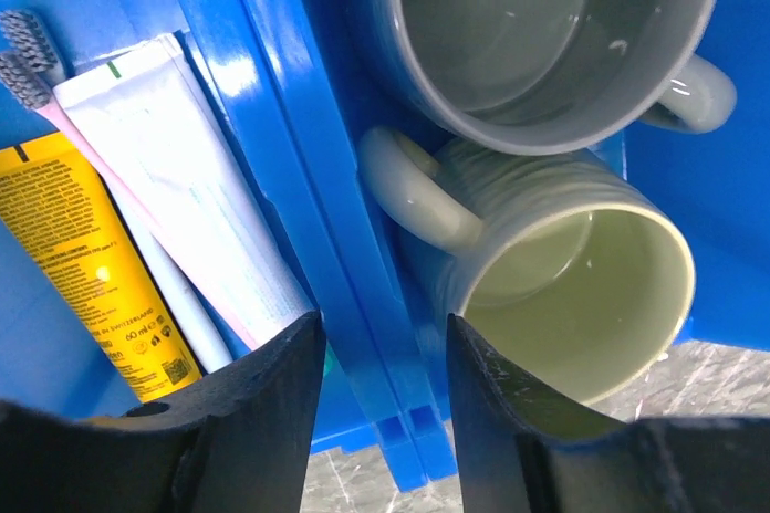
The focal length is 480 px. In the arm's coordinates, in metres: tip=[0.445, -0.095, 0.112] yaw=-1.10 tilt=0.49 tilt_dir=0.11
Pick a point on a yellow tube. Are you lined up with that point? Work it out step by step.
Yellow tube: pixel (35, 179)
Where the gripper would land: (385, 324)
Gap right in the image ≈ -0.130 m
Gap up in the image ≈ 0.030 m
Image right, in the arm's axes = (cos(yaw), sin(yaw)) = (cos(-1.10), sin(-1.10)) = (0.454, -0.891)
Image up, in the arm's axes = (-sin(yaw), cos(yaw)) = (0.891, 0.454)
Move = gap right · image right + gap up · image up = -0.130 · (0.454, -0.891) + 0.030 · (0.891, 0.454) = (-0.032, 0.129) m
New position = tip + move = (0.445, -0.095) + (-0.032, 0.129) = (0.413, 0.034) m
Length of the move = √((-0.032)² + 0.129²) = 0.133 m
Lined up (within 0.02 m)? 0.133 ≥ 0.02, so no
